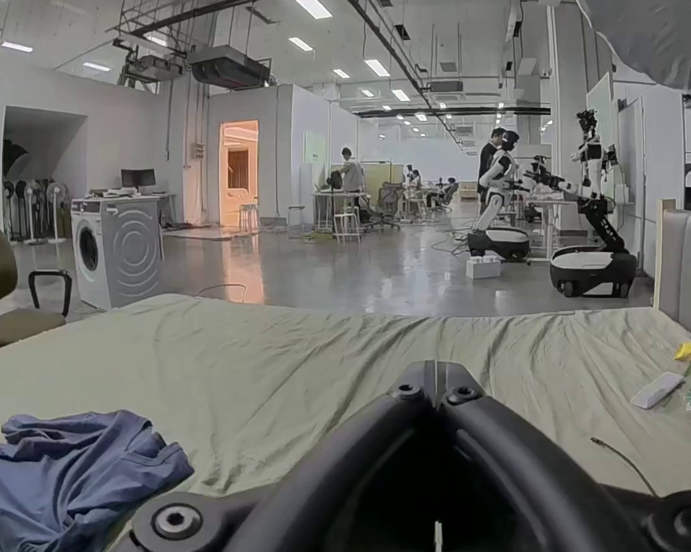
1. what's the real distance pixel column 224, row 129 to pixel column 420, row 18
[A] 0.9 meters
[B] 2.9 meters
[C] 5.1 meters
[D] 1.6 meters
[C]
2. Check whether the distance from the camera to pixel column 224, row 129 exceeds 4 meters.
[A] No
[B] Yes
[B]
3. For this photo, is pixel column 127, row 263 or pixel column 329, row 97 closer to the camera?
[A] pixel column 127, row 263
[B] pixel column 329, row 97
[A]
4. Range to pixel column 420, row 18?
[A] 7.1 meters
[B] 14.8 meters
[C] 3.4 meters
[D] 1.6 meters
[A]
